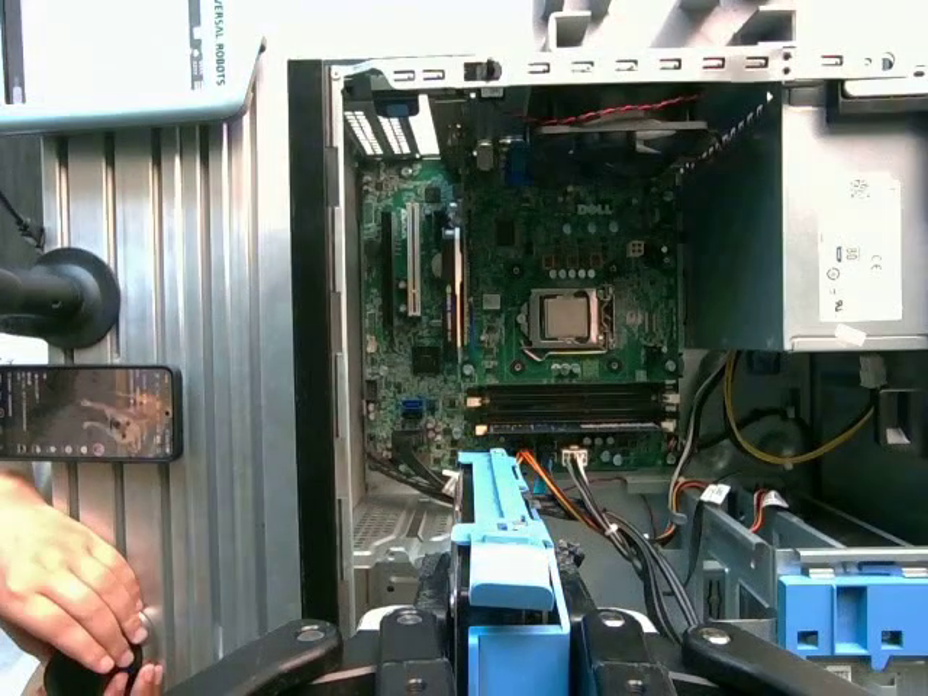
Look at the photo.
The motherboard is approximately 0.24 m in width.
The distance between the lens and the motherboard is 0.44 m.
The depth of the phone is 0.47 m.
